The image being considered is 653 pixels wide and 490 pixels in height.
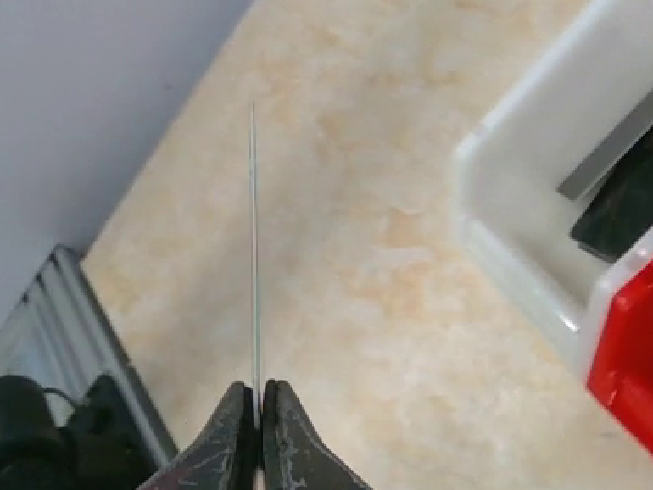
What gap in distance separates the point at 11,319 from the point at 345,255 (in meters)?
0.478

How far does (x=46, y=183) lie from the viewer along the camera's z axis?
759 mm

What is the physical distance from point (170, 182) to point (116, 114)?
0.121 meters

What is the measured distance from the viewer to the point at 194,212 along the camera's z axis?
2.153 ft

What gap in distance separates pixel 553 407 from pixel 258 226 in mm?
285

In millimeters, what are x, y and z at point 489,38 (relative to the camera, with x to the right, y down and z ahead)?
(108, -138, 507)

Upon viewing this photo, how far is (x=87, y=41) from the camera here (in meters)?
0.706

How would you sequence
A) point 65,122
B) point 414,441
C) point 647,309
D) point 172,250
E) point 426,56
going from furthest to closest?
point 65,122 > point 172,250 > point 426,56 > point 414,441 > point 647,309

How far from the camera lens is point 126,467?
0.562 meters

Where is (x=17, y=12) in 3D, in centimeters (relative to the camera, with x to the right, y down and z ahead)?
(-28.1, -21.1, 66.1)

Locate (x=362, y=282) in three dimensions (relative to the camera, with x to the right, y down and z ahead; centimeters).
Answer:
(2.4, 2.6, 50.3)

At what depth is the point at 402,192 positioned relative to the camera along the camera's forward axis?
50.8 centimetres

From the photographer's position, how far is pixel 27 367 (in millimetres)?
748

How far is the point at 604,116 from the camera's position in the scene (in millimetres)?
406

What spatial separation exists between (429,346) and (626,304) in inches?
6.44

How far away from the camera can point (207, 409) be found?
556 mm

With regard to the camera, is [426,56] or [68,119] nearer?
[426,56]

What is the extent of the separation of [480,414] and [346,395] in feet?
0.320

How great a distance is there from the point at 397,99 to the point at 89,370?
0.378 metres

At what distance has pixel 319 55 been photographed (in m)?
0.619

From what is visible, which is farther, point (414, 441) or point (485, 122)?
point (414, 441)

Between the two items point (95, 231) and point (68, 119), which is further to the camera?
point (95, 231)

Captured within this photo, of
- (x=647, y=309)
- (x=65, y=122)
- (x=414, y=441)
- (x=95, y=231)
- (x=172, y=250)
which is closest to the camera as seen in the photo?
(x=647, y=309)
